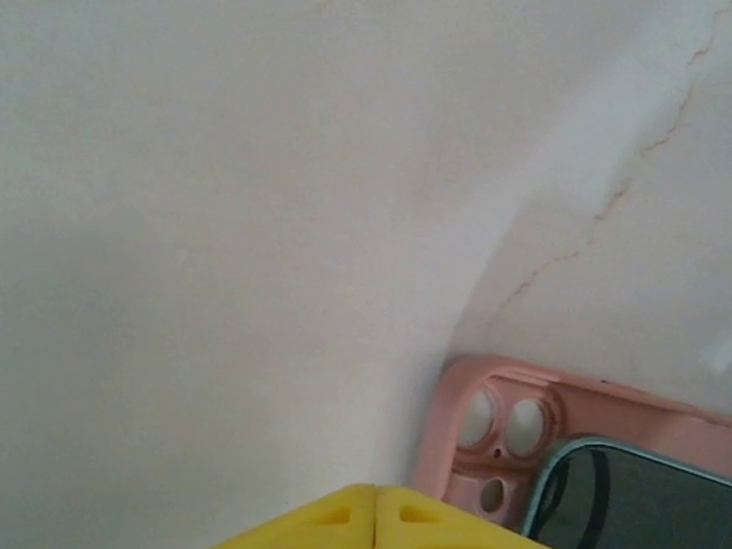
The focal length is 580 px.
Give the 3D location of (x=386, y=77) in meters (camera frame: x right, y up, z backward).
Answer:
(0.004, 0.042, -0.124)

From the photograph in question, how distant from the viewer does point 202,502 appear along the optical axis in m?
0.103

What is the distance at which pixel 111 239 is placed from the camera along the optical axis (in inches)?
3.83

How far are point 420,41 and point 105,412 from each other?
0.323 ft

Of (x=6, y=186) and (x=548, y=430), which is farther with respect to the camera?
(x=548, y=430)

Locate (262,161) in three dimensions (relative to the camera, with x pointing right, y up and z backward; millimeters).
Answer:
(-19, 21, -111)

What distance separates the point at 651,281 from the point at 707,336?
32 millimetres

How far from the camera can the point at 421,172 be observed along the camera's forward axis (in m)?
0.128

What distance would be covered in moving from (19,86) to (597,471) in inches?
5.69

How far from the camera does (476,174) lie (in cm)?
13.5

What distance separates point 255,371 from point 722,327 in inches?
6.01

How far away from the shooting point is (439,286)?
0.425ft

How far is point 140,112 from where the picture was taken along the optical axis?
100 millimetres

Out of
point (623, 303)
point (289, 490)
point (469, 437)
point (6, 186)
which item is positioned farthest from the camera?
point (623, 303)

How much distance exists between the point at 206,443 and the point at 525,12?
123 millimetres

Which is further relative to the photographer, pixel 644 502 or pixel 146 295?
pixel 644 502

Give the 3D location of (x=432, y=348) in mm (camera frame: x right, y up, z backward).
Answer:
(15, -16, -128)

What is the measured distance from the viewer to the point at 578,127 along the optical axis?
0.498 feet

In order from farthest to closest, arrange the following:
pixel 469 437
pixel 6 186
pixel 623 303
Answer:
pixel 623 303, pixel 469 437, pixel 6 186

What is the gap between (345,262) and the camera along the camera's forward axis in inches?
4.65

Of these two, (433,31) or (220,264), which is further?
(433,31)

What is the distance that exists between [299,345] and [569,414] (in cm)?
7.5

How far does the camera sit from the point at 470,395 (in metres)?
0.125
